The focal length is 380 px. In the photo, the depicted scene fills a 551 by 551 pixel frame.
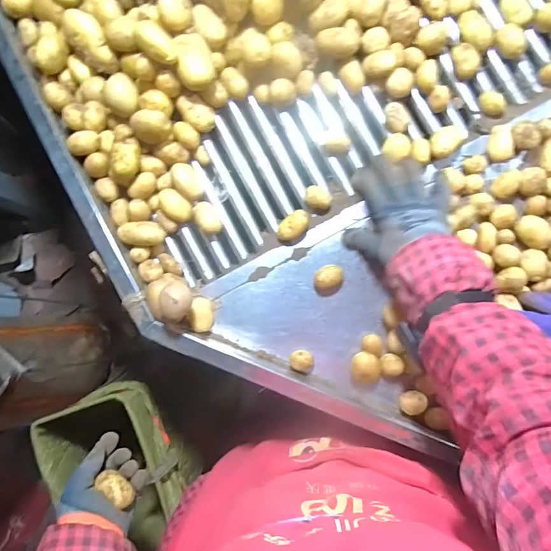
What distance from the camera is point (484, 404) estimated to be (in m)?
0.314

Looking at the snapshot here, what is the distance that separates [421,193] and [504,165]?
153 millimetres

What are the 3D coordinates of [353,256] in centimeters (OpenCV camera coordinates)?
(11.6, -2.8, 57.2)

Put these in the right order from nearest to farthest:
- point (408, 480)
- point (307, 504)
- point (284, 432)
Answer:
point (307, 504) < point (408, 480) < point (284, 432)

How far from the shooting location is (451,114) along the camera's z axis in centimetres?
57.1

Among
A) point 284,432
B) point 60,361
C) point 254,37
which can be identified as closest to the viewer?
point 254,37

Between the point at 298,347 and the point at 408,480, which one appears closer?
the point at 408,480

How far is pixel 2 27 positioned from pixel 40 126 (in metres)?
0.174

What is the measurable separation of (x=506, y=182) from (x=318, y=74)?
311mm

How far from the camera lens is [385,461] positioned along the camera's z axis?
487 millimetres

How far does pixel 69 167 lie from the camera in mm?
565

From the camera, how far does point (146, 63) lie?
0.522m

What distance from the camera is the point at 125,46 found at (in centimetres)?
54.0

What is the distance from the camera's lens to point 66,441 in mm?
801

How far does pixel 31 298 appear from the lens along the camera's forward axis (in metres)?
1.389

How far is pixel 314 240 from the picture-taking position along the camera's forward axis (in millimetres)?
576

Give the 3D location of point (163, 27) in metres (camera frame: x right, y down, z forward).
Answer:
(-0.150, -0.334, 0.518)

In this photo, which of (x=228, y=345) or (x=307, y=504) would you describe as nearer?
(x=307, y=504)

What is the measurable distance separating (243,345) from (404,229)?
0.935 ft

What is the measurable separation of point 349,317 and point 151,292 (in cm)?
29.0

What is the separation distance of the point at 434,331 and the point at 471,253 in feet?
0.361

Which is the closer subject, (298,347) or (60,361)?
(298,347)

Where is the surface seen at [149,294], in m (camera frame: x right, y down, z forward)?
(-0.173, 0.027, 0.528)
